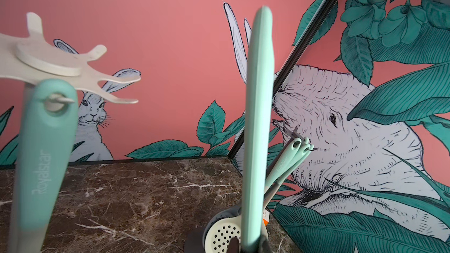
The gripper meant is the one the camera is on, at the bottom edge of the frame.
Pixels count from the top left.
where's the mint handle at (259, 114) from the tool tip, lateral vertical and depth
[millimeters] Answer in a sentence.
Answer:
Reaching the mint handle at (259, 114) means the fingers travel 4 millimeters to the right, 67 millimeters up and 3 millimeters forward.
